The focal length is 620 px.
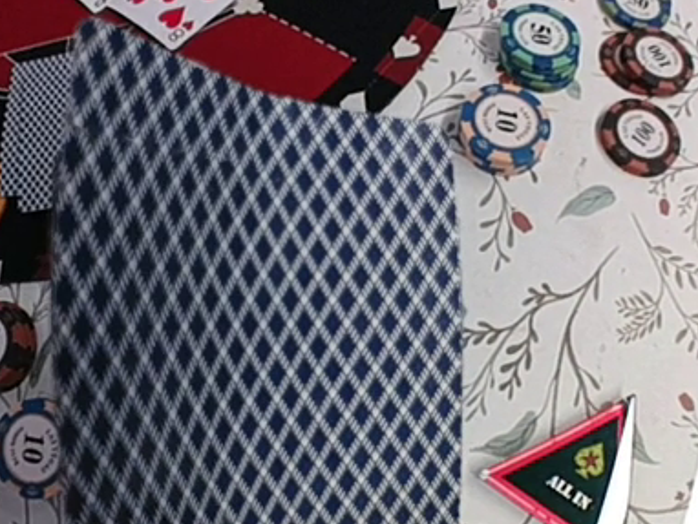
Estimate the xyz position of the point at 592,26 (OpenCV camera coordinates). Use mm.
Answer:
(129, -122, 294)

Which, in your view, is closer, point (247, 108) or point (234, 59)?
point (247, 108)

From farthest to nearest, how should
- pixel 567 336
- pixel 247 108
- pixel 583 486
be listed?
pixel 567 336, pixel 583 486, pixel 247 108

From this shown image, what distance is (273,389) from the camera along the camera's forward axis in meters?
0.07

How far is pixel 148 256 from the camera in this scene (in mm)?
62

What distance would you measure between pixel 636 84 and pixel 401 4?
0.12 meters

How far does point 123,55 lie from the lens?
6.0 centimetres

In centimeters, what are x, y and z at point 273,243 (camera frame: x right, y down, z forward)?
(-0.9, -0.2, 7.2)

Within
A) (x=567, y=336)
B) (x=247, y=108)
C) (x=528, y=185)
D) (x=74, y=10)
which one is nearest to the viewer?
(x=247, y=108)

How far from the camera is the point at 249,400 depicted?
6.9 centimetres

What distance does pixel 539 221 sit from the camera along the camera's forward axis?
25.6 cm

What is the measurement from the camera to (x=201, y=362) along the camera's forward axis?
0.07 meters

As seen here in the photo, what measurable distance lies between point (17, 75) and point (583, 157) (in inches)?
11.44

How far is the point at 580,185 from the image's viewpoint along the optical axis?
26.2 cm

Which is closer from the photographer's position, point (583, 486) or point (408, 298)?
point (408, 298)

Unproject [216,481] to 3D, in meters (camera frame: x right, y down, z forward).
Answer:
(-0.015, 0.025, 0.066)

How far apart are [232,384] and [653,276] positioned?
22.8 centimetres

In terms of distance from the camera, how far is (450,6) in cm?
29.7

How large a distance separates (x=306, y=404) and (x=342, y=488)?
0.01 meters

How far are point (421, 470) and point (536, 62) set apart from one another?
23.2 cm

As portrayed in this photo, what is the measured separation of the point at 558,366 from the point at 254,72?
0.19 m

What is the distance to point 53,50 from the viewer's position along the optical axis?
0.30 meters

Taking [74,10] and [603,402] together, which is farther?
[74,10]
